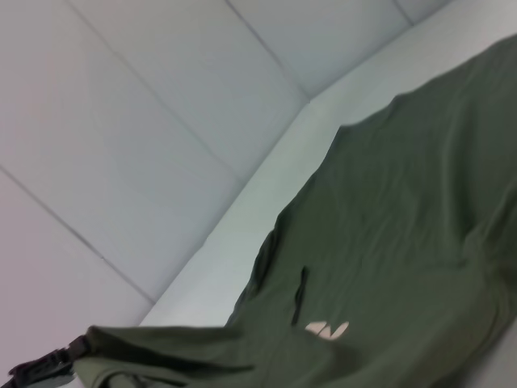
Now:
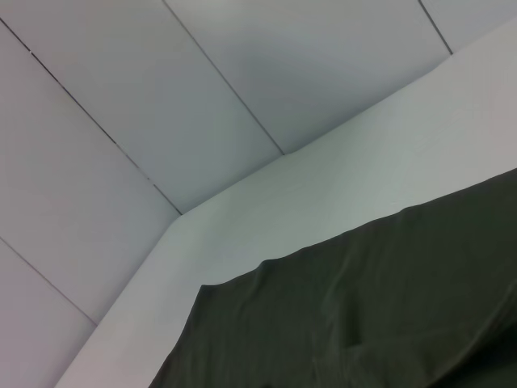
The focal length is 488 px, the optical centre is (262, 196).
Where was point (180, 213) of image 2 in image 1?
[310, 97]
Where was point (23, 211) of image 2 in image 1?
[189, 86]
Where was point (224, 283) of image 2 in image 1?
[359, 121]
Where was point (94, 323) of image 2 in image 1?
[247, 180]
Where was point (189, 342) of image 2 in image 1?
[331, 162]
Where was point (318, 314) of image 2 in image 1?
[443, 111]
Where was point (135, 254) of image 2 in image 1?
[276, 128]
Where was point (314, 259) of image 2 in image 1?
[441, 82]
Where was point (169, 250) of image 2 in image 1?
[306, 122]
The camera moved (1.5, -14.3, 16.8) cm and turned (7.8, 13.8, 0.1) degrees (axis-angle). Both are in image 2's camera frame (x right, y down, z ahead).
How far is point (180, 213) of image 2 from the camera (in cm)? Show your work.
In image 1: (310, 97)
Lens distortion: small
Corrected for the turn = (310, 97) rotated by (-7.8, -13.8, -0.1) degrees = (192, 165)
Disparity in y = 165 - 213 = -48 px
Pixels from centre = 165 - 196 = -31 px
Depth = (focal length * move down - pixels from centre * move ahead) / disparity = (488 * (-14.3) - (-31) * 16.8) / (-48) = (-6978.4 - (-520.8)) / (-48) = -6457.6 / (-48) = 134.5 cm
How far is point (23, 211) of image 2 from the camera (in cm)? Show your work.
In image 1: (189, 86)
Lens distortion: small
Corrected for the turn = (189, 86) rotated by (-7.8, -13.8, -0.1) degrees = (65, 150)
Disparity in y = 150 - 211 = -61 px
Pixels from centre = 150 - 196 = -46 px
Depth = (focal length * move down - pixels from centre * move ahead) / disparity = (488 * (-14.3) - (-46) * 16.8) / (-61) = (-6978.4 - (-772.8)) / (-61) = -6205.6 / (-61) = 101.7 cm
